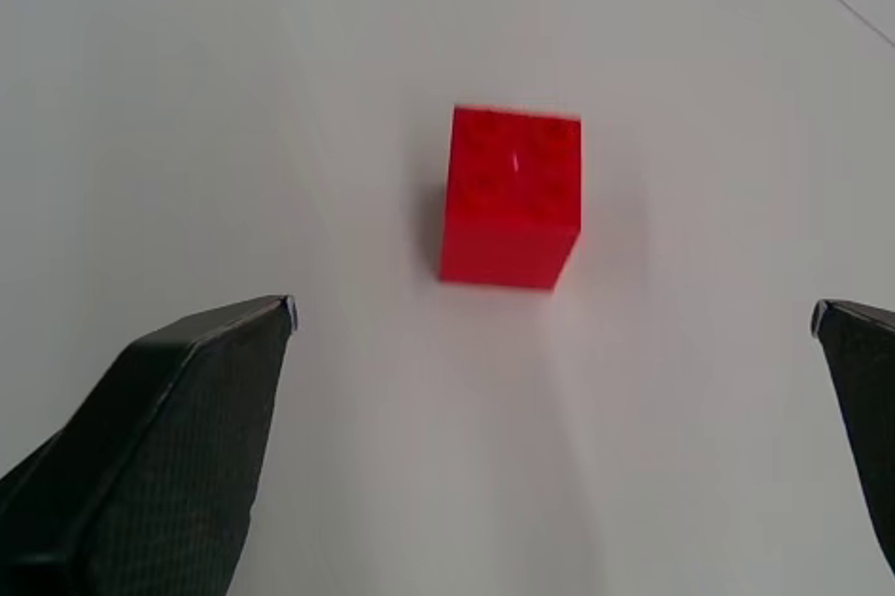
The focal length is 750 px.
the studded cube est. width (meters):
0.03
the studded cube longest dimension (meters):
0.04
